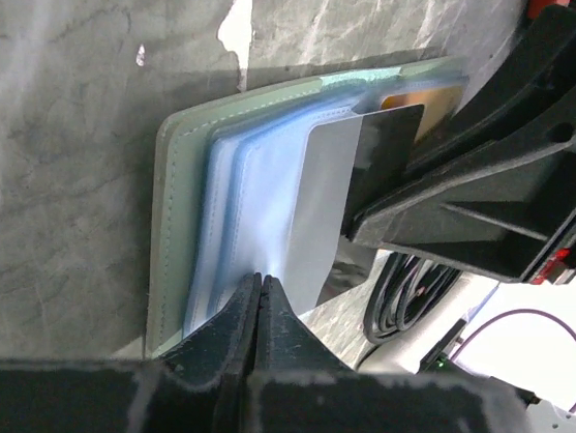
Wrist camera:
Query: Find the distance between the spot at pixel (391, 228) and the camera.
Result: ~6.7 in
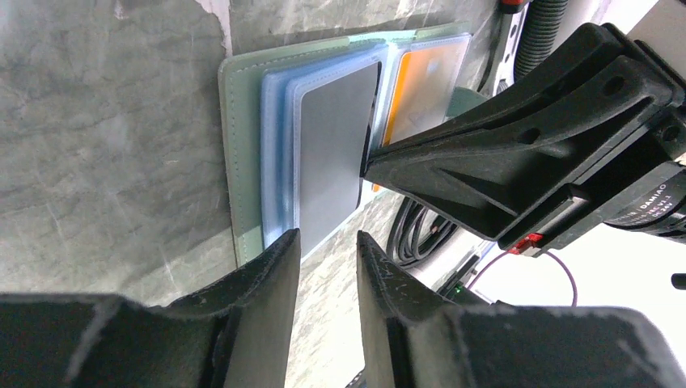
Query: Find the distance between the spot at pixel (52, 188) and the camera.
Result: ~3.6 in
